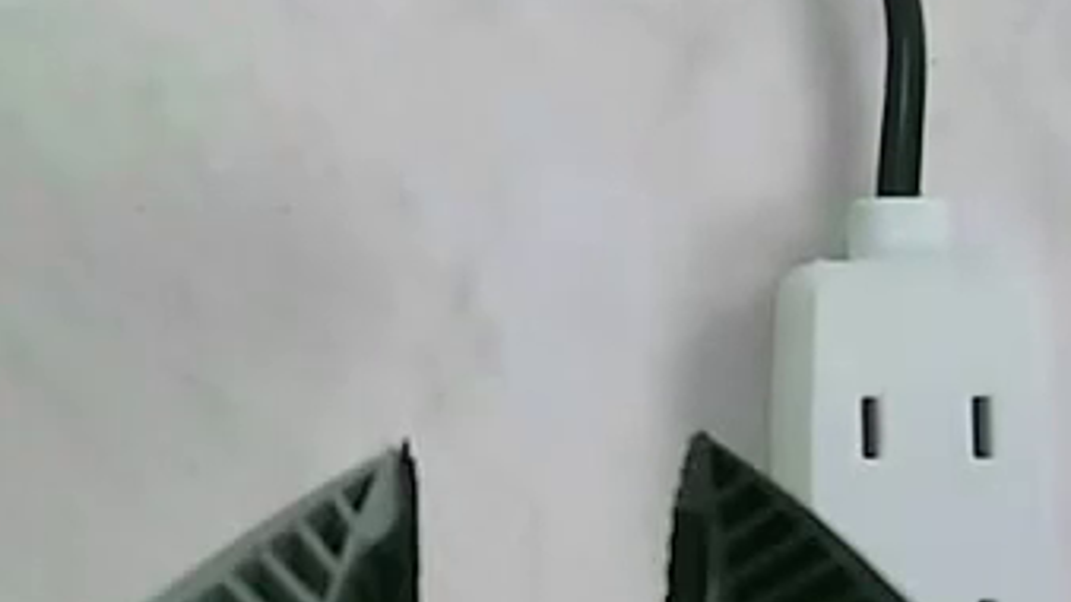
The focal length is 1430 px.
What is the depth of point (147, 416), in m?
0.181
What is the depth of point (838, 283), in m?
0.160
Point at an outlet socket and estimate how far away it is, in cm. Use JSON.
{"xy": [914, 400], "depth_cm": 15.5}
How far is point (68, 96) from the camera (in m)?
0.184
